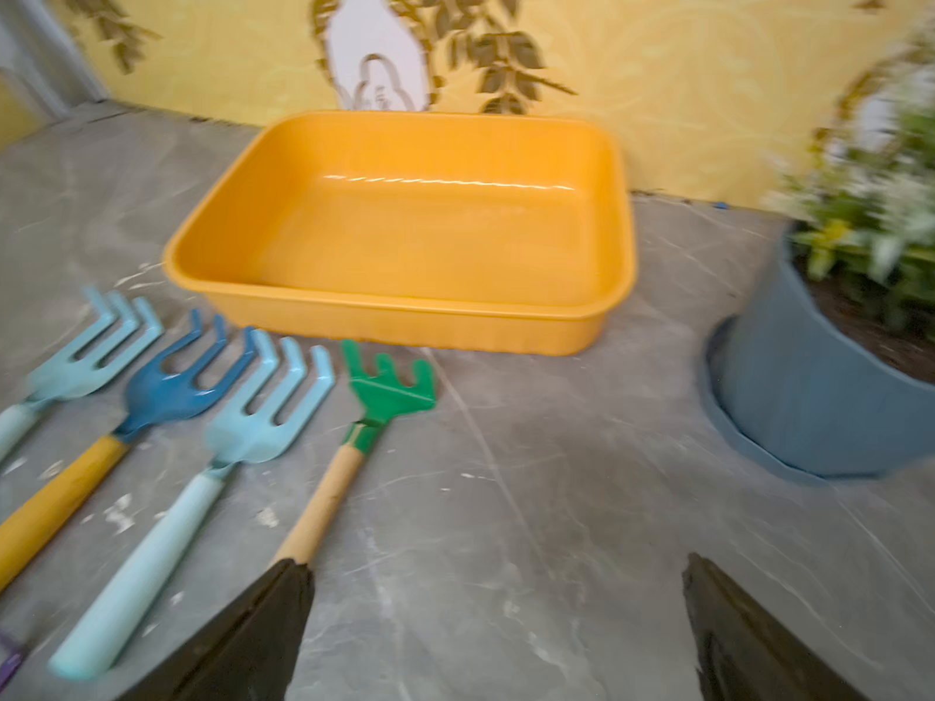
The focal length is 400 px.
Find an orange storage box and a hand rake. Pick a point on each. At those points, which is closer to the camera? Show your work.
Orange storage box: at (400, 228), depth ~ 42.9 cm
Hand rake: at (68, 377), depth ~ 32.9 cm
Depths: 32.9 < 42.9
Closer to the camera: hand rake
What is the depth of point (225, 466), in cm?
27.3
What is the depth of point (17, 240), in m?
0.43
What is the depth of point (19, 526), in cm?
24.5
